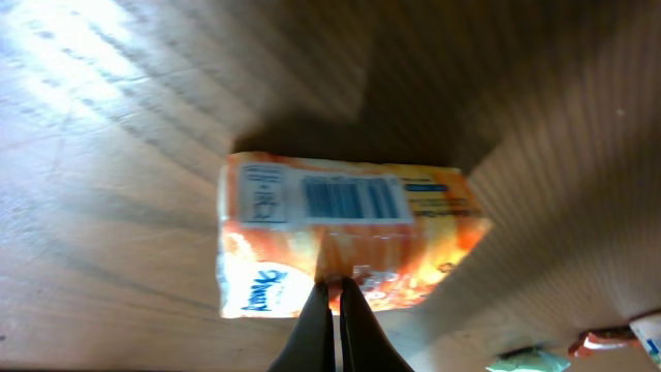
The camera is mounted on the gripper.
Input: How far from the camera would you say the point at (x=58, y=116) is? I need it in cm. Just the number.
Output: 7.3
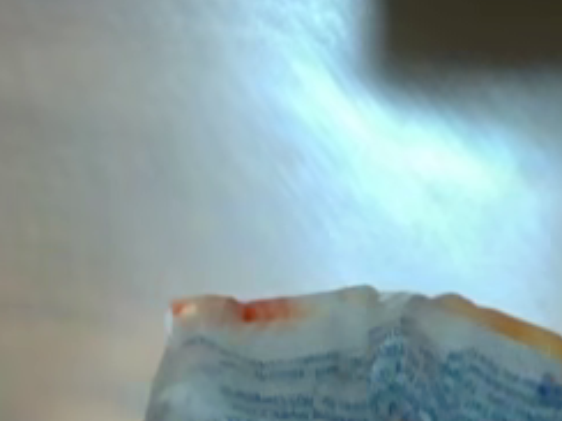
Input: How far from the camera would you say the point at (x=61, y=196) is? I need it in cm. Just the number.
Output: 17.5
